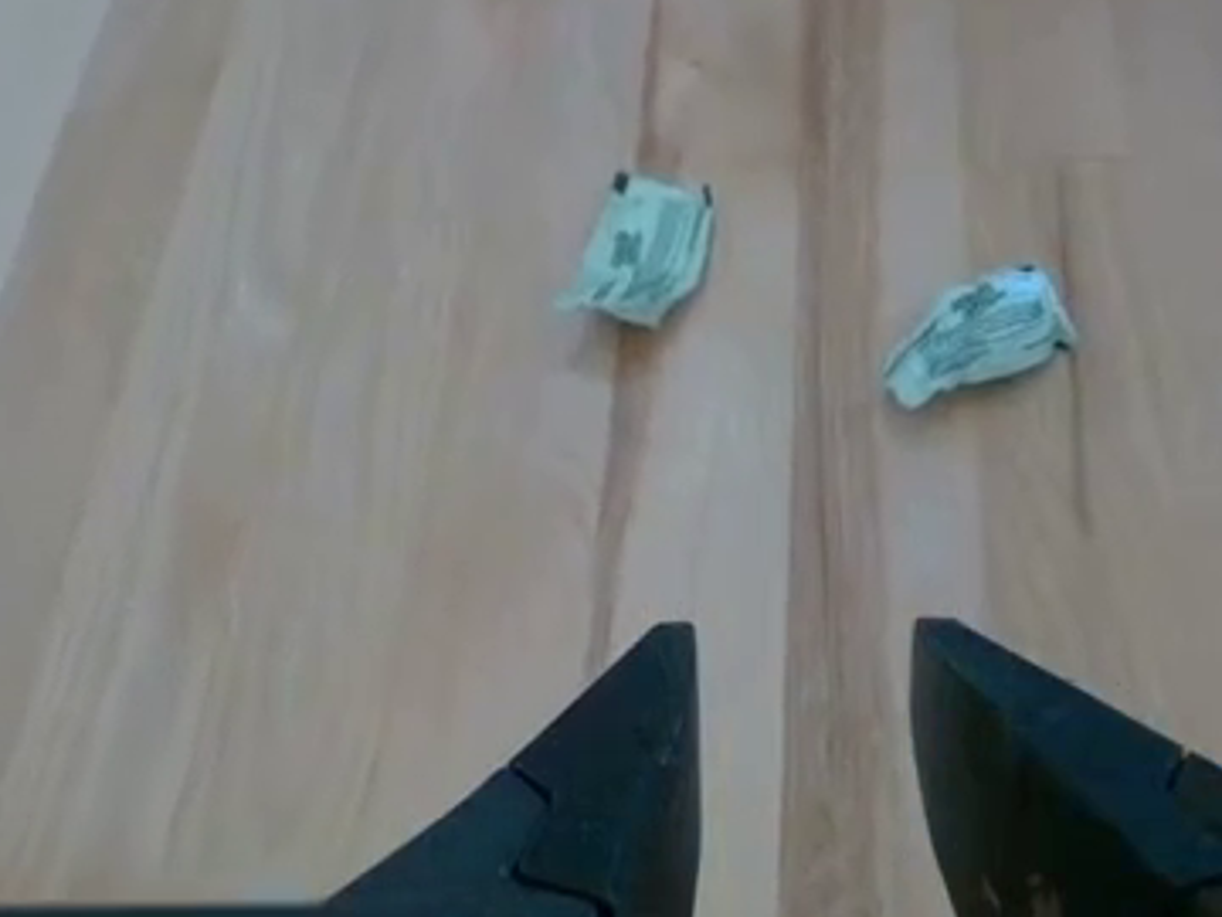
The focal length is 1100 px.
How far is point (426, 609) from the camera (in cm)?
27.1
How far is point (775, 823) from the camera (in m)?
0.244
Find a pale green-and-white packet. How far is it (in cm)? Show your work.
Position in the image: (999, 327)
Edges: (882, 368), (1060, 302)
Span in the image = sqrt((1060 - 882)^2 + (368 - 302)^2) = 190 px
True span ≈ 5.0 cm
Depth = focal length * true span / span in the image = 1100 * 5.0 / 190 = 28.9 cm
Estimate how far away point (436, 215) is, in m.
0.323
